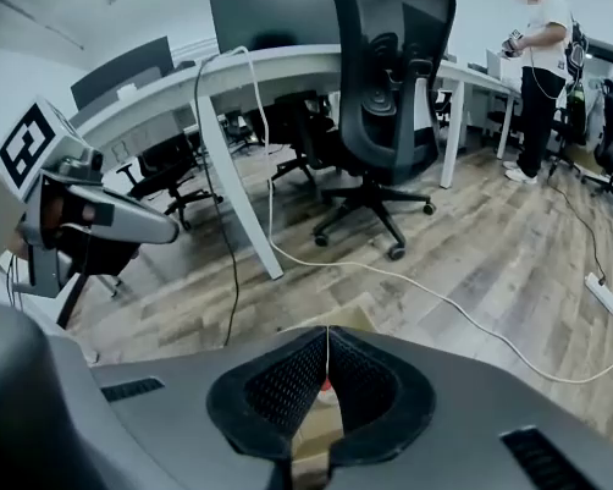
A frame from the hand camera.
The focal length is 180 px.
the point at (401, 254) compared to the point at (189, 276), nearer:
The point at (401, 254).
Distance (the point at (406, 110), the point at (280, 270)):
29 inches.
Distance (the point at (401, 254), the point at (189, 342)):
36 inches.
the point at (479, 125) / the point at (489, 170) distance:
68 inches.
the point at (189, 342) or the point at (489, 170) in front:
The point at (189, 342).
less depth (the point at (406, 110) vs the point at (479, 125)):
The point at (406, 110).
